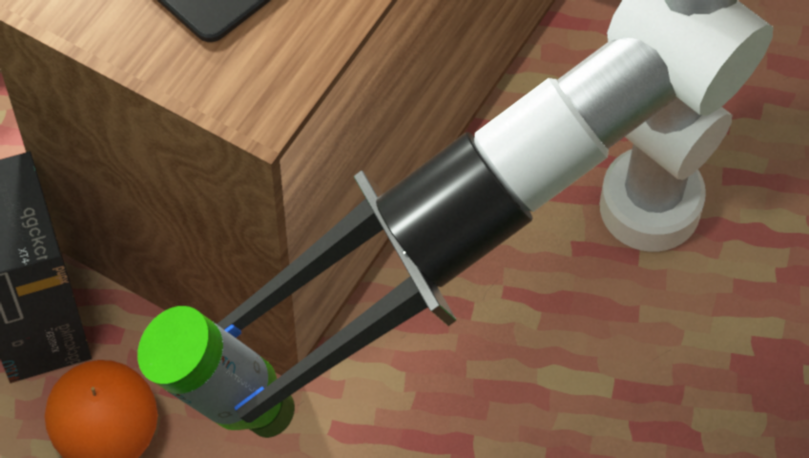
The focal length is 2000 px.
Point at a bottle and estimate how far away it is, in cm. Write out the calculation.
Pixel: (209, 370)
Edge pixels: (195, 408), (240, 343)
Span in pixels = √((240 - 195)² + (408 - 343)²) = 79 px
True span ≈ 4.2 cm
Distance = focal length × true span / span in pixels = 2000 × 4.2 / 79 = 106.3 cm
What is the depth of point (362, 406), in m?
1.454
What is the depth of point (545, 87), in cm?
105.1
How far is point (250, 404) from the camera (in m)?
1.076
